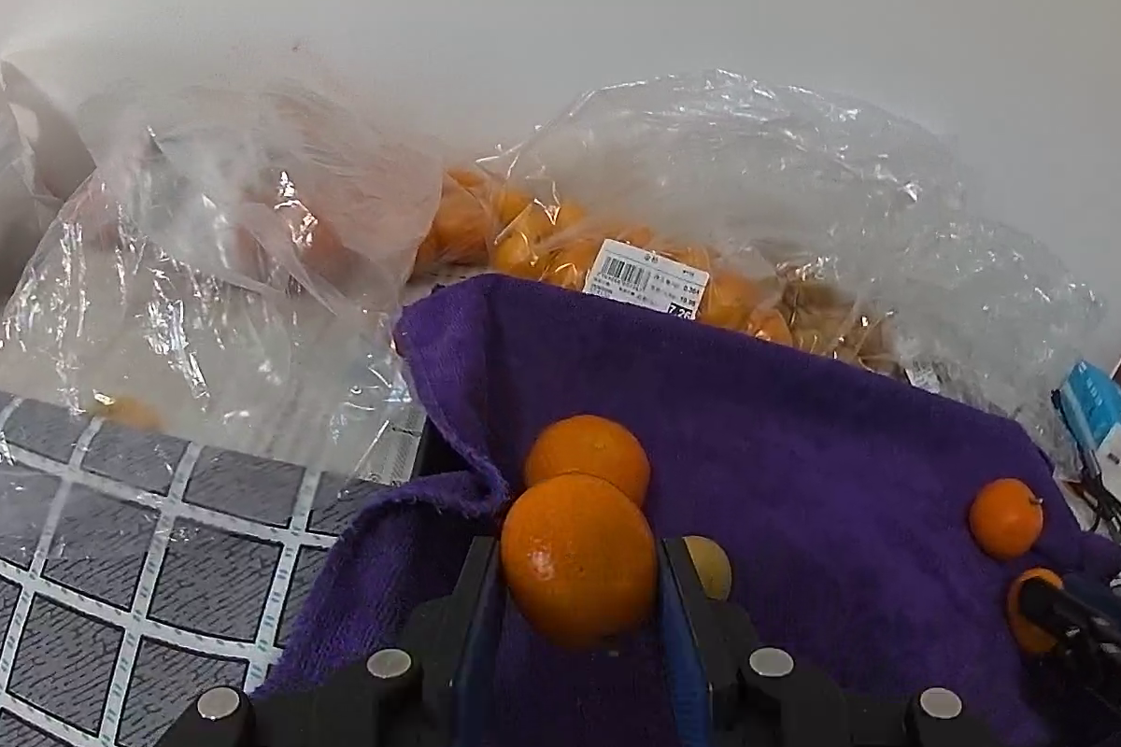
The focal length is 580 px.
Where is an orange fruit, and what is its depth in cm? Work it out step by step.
Location: (574, 542)
Edge pixels: (510, 589), (649, 527)
Size in pixels = √((649 - 510)² + (589 - 527)²) = 152 px
Real size ≈ 2.9 cm
Distance from the camera = focal length × real size / size in pixels = 580 × 2.9 / 152 = 11.1 cm
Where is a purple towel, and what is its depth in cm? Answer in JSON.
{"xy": [832, 478], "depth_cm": 24.3}
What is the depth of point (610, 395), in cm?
23.4
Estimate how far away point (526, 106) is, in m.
0.325
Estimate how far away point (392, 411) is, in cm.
16.4
